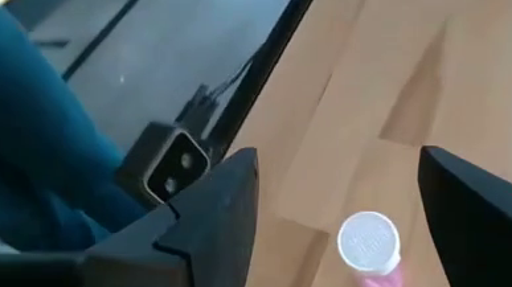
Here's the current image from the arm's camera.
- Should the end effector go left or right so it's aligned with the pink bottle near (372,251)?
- right
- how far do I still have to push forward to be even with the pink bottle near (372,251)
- approximately 4.6 cm
